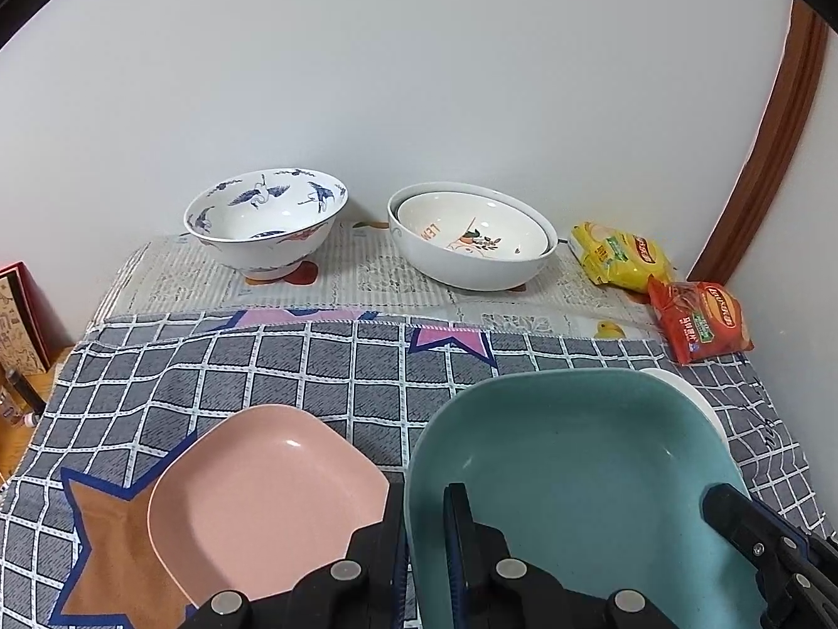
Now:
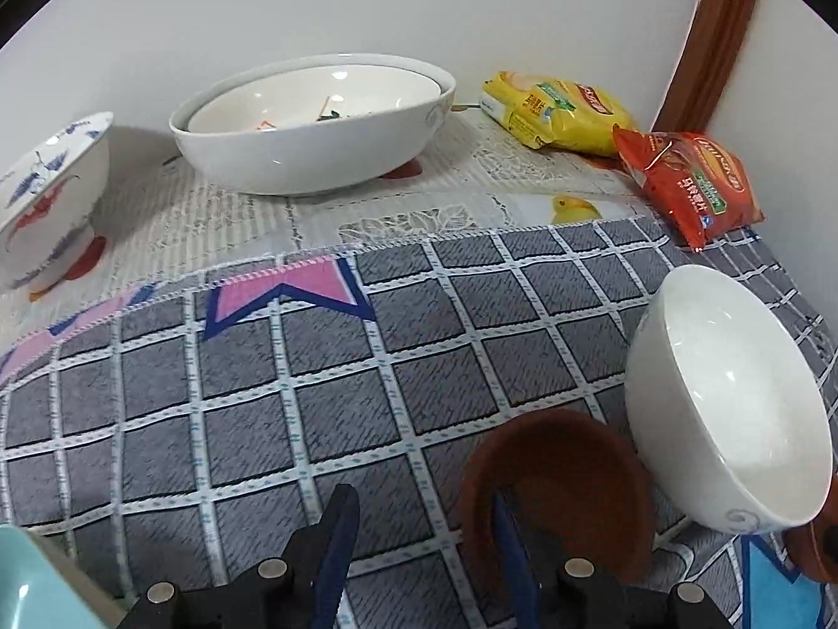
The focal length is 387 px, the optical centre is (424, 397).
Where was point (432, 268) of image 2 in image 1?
[527, 349]
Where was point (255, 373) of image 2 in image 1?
[436, 377]
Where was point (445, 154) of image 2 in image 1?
[541, 279]
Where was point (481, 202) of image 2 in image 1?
[557, 317]
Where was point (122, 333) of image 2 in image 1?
[358, 333]
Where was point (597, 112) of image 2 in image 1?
[644, 261]
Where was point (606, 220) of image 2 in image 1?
[628, 339]
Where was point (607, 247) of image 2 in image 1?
[623, 355]
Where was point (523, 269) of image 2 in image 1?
[572, 359]
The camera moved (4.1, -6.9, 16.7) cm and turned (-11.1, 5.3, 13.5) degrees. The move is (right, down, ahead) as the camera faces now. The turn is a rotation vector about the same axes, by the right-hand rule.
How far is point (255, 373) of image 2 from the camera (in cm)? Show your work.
In image 1: (436, 377)
Lens distortion: too large to triangulate
Depth ≈ 15.5 cm
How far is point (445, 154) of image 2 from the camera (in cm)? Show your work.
In image 1: (541, 279)
Lens distortion: too large to triangulate
Depth ≈ 26.0 cm
